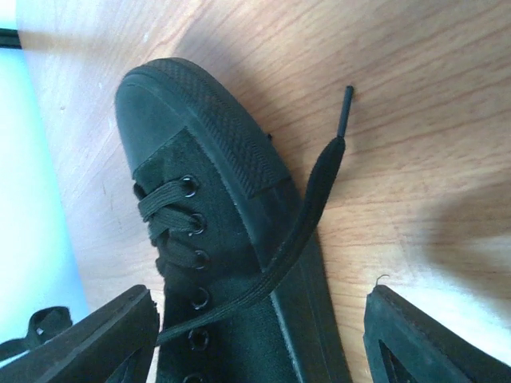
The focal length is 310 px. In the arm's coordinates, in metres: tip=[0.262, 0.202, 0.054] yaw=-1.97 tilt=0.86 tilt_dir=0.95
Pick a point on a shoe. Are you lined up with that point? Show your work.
Shoe: at (249, 317)
Where the gripper would land, going straight down: (349, 254)
Error right in the picture: about -0.019 m
Error up in the picture: about -0.023 m
Picture right, in the arm's axes = (cos(yaw), sin(yaw)) = (cos(-1.97), sin(-1.97)) = (-0.389, -0.921)
Picture up, in the arm's axes = (-sin(yaw), cos(yaw)) = (0.921, -0.389)
Move = error right * picture right + error up * picture up = -0.019 * (-0.389, -0.921) + (-0.023) * (0.921, -0.389) = (-0.014, 0.026) m
Target = tip + move = (0.262, 0.202) + (-0.014, 0.026) = (0.248, 0.228) m
Length of the move = sqrt((-0.014)^2 + 0.026^2) = 0.030 m
Lined up (within 0.02 m)? 0.030 >= 0.02, so no
